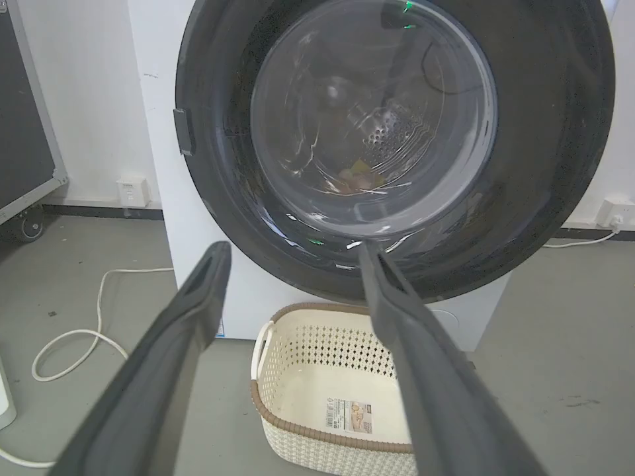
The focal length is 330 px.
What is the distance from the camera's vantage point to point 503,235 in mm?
468

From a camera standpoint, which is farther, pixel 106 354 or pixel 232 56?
pixel 106 354

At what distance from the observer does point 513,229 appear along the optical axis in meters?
0.460

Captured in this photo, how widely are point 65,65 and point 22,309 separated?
72.4 cm

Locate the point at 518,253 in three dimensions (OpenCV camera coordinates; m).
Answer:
(0.276, 0.022, 0.457)

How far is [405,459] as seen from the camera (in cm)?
43.0

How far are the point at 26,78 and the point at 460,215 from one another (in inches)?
48.64

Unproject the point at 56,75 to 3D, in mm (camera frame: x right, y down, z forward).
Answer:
(-808, -504, 918)

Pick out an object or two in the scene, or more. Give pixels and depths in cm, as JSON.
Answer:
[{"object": "door", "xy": [393, 119], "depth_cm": 48.8}]

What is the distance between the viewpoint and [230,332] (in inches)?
27.03

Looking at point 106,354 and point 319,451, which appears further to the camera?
point 106,354

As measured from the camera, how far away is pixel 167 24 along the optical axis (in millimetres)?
393

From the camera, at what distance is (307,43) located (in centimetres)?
42.7

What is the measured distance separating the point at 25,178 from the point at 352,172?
1.038m

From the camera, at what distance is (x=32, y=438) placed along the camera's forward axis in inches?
20.39

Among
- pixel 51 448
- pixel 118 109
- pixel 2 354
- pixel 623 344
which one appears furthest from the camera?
pixel 118 109

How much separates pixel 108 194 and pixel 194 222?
0.833 m

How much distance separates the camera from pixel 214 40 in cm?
38.7
